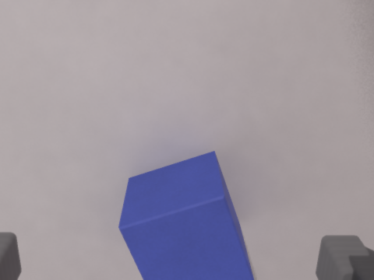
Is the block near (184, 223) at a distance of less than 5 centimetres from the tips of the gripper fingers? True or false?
true

